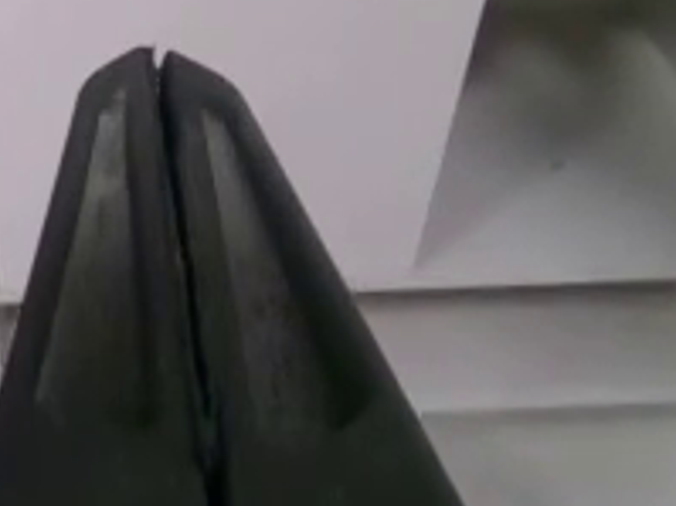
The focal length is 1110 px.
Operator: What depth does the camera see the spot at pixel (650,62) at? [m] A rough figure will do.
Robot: around 0.76 meters
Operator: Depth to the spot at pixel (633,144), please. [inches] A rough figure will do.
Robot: around 28 inches
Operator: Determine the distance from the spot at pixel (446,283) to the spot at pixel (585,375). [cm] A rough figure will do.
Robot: around 15 centimeters
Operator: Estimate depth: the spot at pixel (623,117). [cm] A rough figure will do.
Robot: around 72 centimeters
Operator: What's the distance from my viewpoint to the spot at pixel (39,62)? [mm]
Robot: around 460 millimeters
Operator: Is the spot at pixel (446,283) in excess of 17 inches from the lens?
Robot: yep
